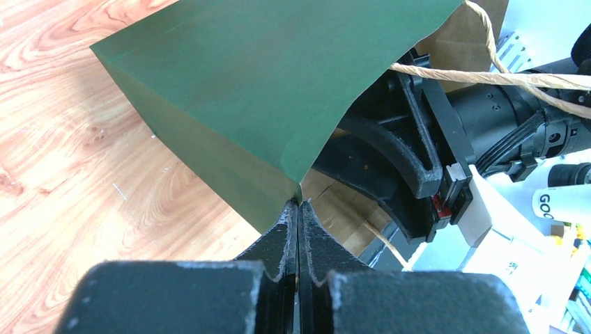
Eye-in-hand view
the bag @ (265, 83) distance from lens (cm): 16.2
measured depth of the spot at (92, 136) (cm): 32.3
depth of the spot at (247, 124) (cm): 15.0
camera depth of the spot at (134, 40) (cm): 24.1
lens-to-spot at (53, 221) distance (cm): 30.5
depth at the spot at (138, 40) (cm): 24.1
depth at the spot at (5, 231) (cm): 29.0
